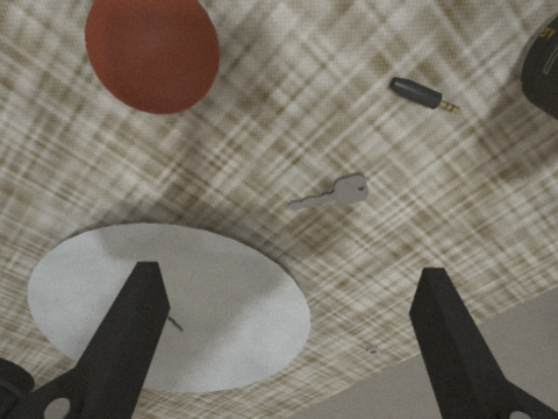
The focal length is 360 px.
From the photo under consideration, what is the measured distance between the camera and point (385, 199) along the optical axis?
0.231 m

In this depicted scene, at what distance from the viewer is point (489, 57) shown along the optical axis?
0.178m

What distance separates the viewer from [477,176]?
22.1cm

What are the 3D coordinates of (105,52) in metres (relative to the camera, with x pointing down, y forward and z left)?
(-0.056, 0.129, 0.062)

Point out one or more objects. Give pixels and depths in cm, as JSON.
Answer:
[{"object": "nut", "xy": [372, 349], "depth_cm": 32.9}, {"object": "ball", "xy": [152, 52], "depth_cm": 12.7}, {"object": "plate", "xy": [206, 295], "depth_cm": 28.2}, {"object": "key", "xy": [340, 192], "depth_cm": 22.3}, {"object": "plug", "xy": [421, 94], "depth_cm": 18.0}]

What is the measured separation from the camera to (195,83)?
14.2 centimetres

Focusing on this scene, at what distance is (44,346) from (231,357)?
0.564ft

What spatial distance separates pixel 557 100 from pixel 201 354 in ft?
1.051

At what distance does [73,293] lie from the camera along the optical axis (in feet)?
0.885

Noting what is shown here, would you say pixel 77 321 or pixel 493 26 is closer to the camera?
pixel 493 26

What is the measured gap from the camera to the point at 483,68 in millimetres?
181

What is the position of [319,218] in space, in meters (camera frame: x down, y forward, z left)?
(0.006, 0.240, -0.027)

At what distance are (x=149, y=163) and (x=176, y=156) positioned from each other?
0.057 ft

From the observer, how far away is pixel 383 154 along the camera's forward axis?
21.1 centimetres

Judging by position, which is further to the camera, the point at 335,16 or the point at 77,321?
the point at 77,321

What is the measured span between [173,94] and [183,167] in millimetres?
79

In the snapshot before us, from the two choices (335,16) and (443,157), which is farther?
(443,157)

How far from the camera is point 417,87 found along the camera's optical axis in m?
0.179
